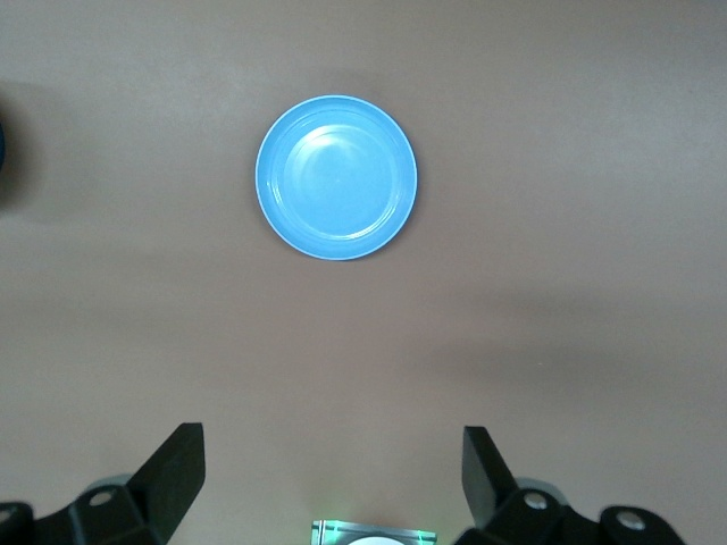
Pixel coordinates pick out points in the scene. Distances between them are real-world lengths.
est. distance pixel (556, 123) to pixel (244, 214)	40.5 cm
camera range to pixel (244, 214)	57.0 cm
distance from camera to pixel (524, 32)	51.2 cm
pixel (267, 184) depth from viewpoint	54.4 cm
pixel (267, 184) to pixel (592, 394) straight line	52.5 cm
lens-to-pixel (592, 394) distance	61.1 cm
